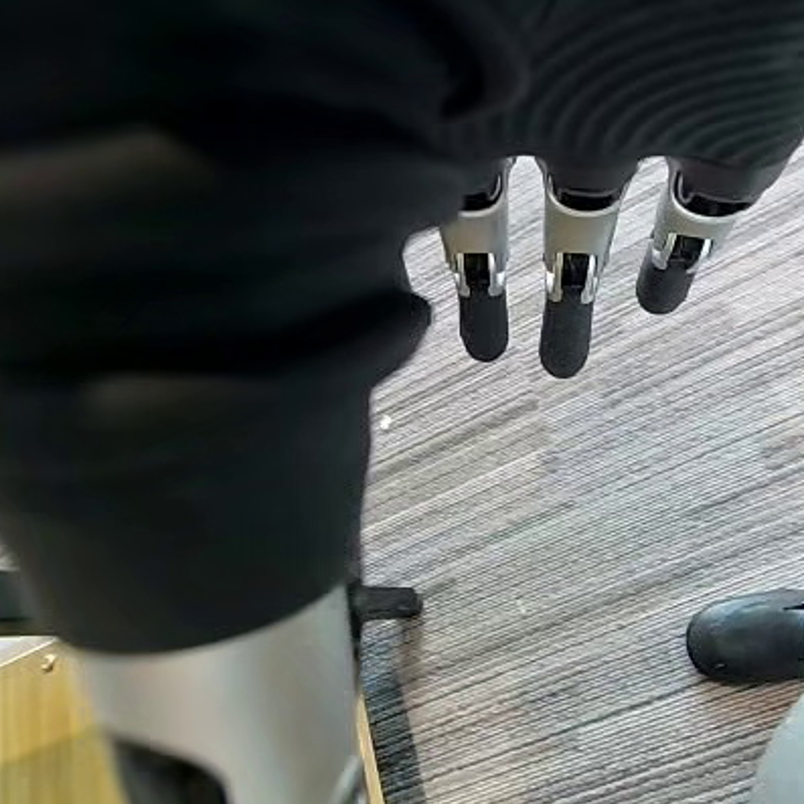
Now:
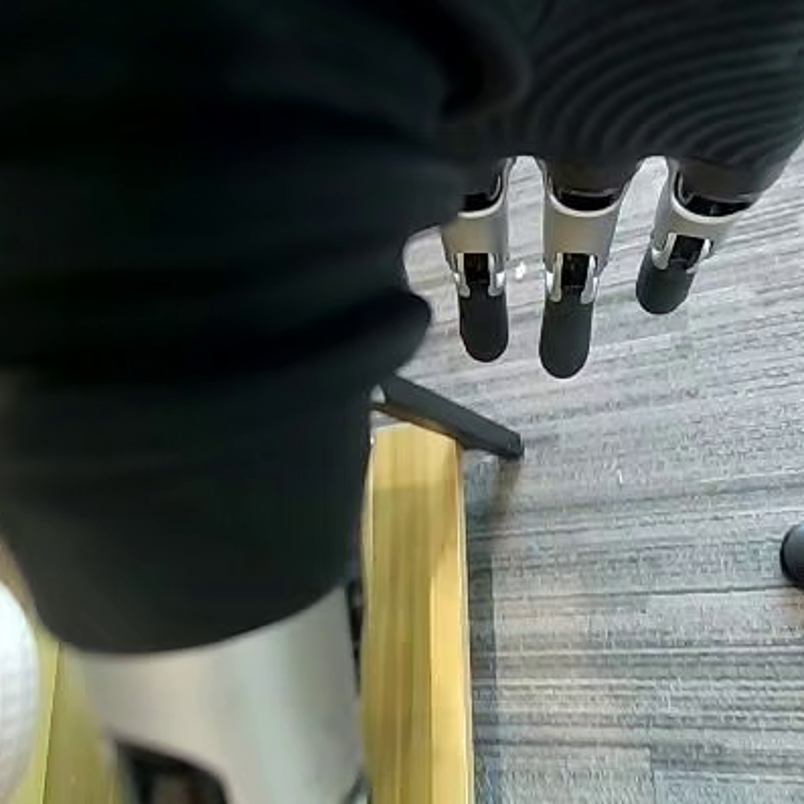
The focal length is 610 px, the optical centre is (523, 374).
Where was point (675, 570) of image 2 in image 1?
[595, 693]
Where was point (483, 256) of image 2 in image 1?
on the gripper
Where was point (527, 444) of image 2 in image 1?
[425, 597]
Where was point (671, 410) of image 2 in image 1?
[553, 526]
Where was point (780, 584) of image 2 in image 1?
[696, 681]
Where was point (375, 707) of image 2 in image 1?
out of view
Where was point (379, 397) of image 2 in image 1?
hidden
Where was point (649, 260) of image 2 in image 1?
on the gripper
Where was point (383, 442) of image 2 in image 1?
hidden
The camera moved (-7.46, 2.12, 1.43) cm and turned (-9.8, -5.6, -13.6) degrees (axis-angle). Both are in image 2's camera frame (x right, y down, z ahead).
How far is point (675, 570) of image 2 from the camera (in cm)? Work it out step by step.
In image 1: (595, 693)
Lens distortion: small
Corrected for the turn = (595, 693) rotated by (9.8, 5.6, 13.6) degrees = (587, 587)
Disparity in x = 587 - 675 = -88 px
Pixels from centre = 587 - 523 = 64 px
Depth = (focal length * move right - pixels from centre * move ahead) / disparity = (610 * (-7.46) - 64 * 1.43) / (-88) = (-4550.6 - 91.52) / (-88) = -4642.12 / (-88) = 52.8 cm
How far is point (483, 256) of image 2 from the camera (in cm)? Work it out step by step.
In image 1: it moves with the camera, so can't triangulate
Depth by eye ~ 13.3 cm
